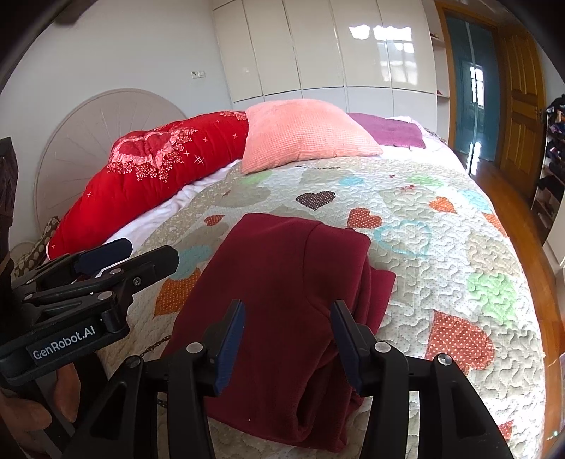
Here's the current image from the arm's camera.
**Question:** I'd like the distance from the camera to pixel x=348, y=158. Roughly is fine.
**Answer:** 57 centimetres

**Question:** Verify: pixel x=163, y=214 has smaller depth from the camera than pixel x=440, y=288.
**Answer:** no

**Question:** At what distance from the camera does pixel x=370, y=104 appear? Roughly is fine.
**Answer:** 155 centimetres

